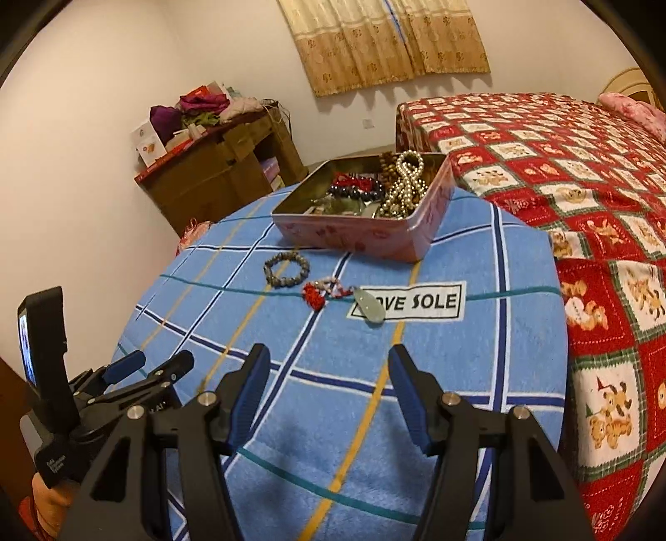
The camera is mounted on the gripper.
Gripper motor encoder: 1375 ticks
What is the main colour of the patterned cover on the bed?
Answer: The bed cover is mainly red.
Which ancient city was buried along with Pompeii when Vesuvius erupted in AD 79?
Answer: Herculaneum
is the blue plaid cloth at (490, 366) further away than 8 centimetres from cam
Answer yes or no.
Answer: Yes
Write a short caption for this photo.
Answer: Robot gripper facing a jewelry box in a bedroom
Where along the depth axis is the pale green pendant at (369, 310), counting from the camera? Reply in plain English.
Answer: Somewhere near 20.8 centimetres.
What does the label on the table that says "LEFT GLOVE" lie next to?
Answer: The label says "RIVER SOLE"; it lies beside a pale green pendant.
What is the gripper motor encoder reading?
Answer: 1375 ticks
